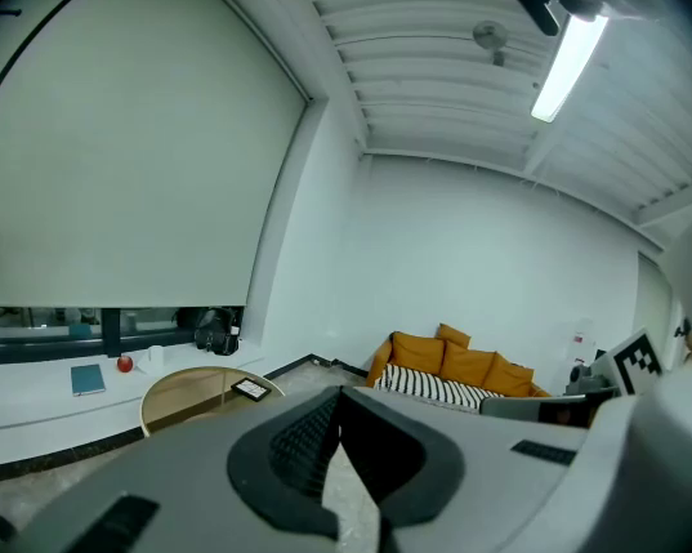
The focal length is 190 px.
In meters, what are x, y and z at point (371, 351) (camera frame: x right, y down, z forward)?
(0.295, 0.841, 2.085)

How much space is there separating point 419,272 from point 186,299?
6.690 feet

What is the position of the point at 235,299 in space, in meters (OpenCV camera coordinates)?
(-0.794, 0.157, 1.270)

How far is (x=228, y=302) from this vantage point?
1224 mm

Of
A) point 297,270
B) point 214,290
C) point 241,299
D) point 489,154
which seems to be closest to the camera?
point 214,290

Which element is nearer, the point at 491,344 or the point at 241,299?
the point at 241,299

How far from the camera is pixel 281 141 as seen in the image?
1.33m

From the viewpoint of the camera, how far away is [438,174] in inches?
81.28

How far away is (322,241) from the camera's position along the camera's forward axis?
1.89 meters

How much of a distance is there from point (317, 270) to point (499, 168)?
232.4cm

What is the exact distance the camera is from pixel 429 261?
201.2cm

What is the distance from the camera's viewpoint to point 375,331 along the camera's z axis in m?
2.09

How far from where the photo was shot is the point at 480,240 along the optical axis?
1.88 metres

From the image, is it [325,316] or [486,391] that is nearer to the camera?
[486,391]

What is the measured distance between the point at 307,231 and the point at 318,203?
0.29m

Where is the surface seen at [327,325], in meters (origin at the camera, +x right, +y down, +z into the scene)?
(-0.214, 0.582, 2.251)

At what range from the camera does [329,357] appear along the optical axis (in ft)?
7.17

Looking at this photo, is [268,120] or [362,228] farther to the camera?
[362,228]

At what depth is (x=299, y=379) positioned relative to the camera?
171.0 centimetres

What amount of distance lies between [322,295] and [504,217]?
2.23 meters

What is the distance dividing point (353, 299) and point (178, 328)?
1.70 meters

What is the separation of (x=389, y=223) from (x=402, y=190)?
44.6cm

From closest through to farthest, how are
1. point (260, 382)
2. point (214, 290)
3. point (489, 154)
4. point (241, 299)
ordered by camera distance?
point (260, 382) < point (214, 290) < point (241, 299) < point (489, 154)
